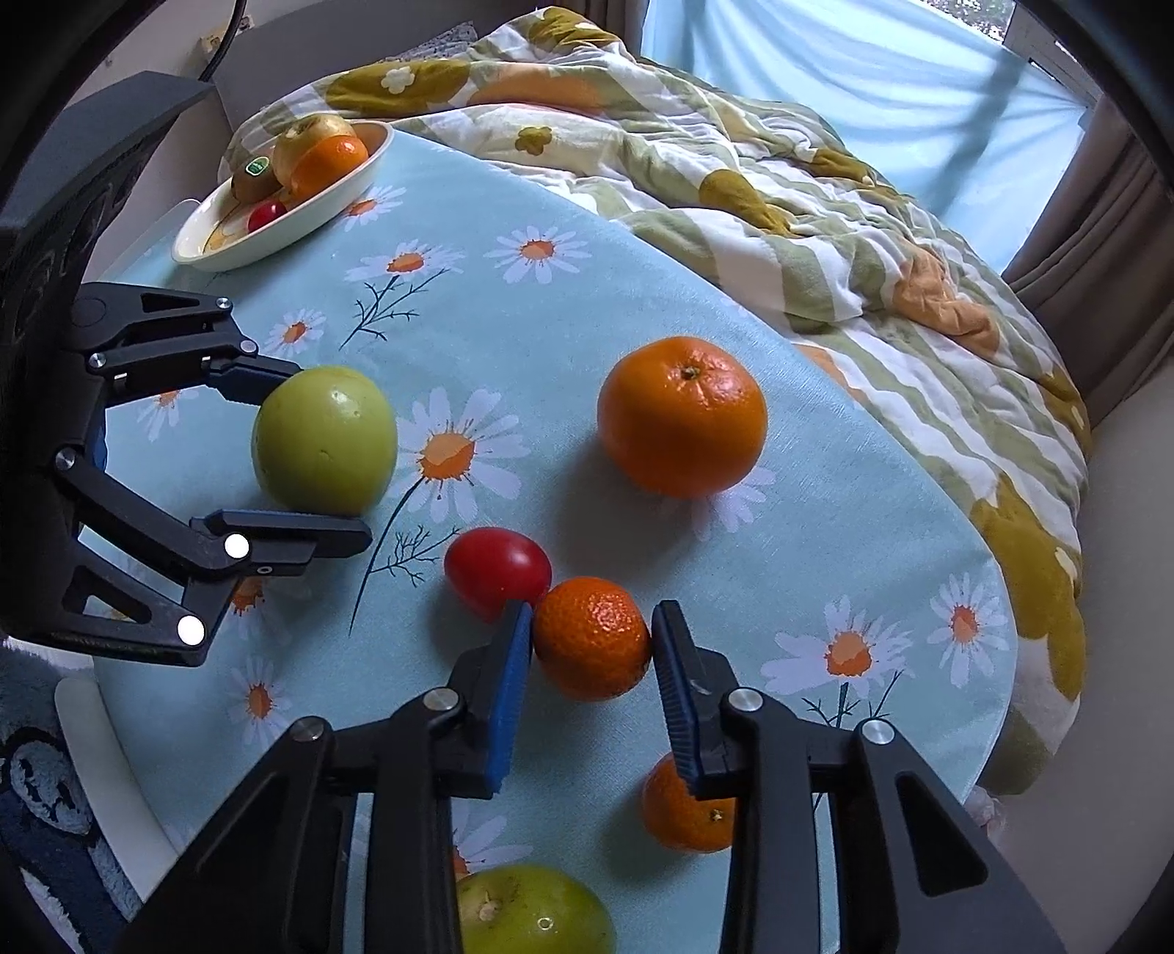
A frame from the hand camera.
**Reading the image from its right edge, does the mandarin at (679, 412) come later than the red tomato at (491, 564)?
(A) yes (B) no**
(B)

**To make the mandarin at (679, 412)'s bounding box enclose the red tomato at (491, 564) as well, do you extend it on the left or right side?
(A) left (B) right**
(A)

